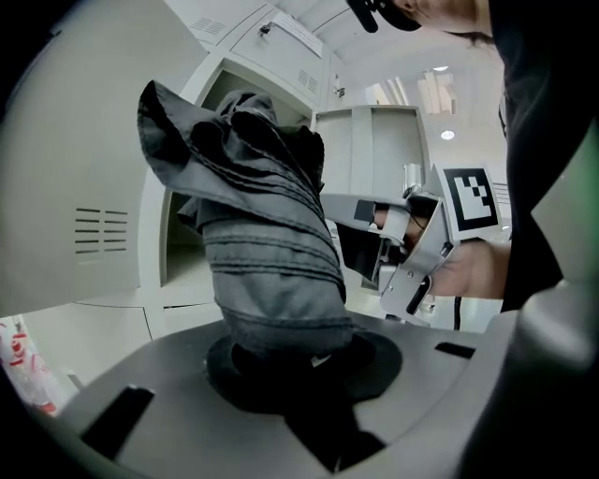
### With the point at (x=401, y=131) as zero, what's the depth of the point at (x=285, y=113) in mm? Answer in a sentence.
Compared with the point at (x=401, y=131), the point at (x=285, y=113) is farther from the lens by 91 mm.

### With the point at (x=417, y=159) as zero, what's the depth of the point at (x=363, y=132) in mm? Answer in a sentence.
Compared with the point at (x=417, y=159), the point at (x=363, y=132) is farther from the lens by 34 mm.

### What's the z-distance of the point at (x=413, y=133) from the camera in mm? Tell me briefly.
The depth of the point at (x=413, y=133) is 207 mm.

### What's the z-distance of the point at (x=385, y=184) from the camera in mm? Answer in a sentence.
In this image, the depth of the point at (x=385, y=184) is roughly 239 mm.

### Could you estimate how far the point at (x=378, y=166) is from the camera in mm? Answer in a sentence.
In this image, the depth of the point at (x=378, y=166) is roughly 243 mm.

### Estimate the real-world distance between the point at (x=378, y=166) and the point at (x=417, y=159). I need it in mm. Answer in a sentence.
In the real scene, the point at (x=378, y=166) and the point at (x=417, y=159) are separated by 84 mm, point to point.

